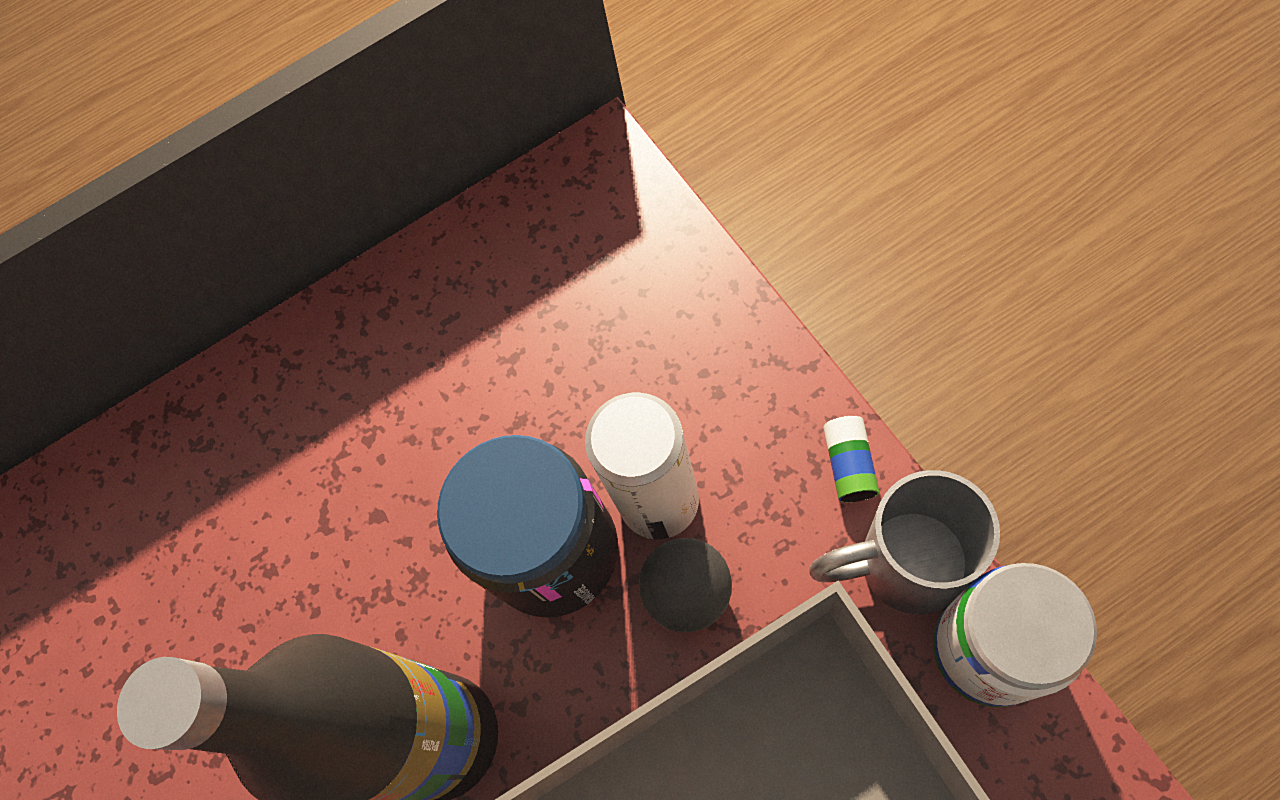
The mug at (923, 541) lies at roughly 61 cm from the camera.
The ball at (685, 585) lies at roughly 57 cm from the camera.
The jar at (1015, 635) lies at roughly 49 cm from the camera.
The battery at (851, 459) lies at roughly 61 cm from the camera.
